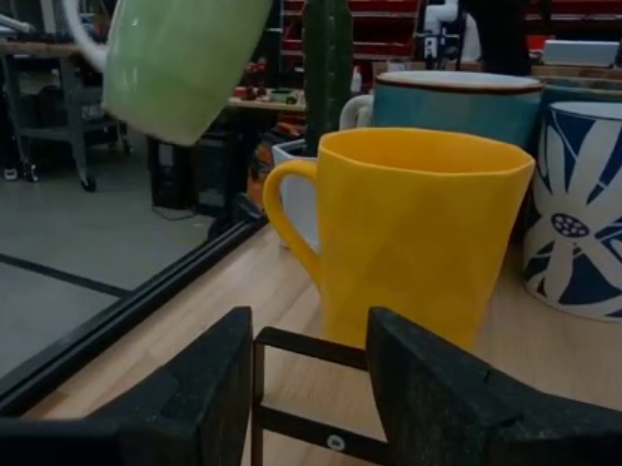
(1) Give me the range from the camera to point (417,462). [inches]
Solution: It's roughly 3.2 inches from the lens.
(2) Let me know the depth of point (376,321). [inches]
Solution: Estimated at 3.9 inches.
(3) Please report the distance between the lens and point (459,28). [inches]
Solution: About 96.6 inches from the camera.
(4) depth of point (579,119)
[inches]
Solution: It's roughly 9.7 inches from the lens.
(5) Camera distance of point (616,20), in inches?
Solution: Around 151.5 inches.
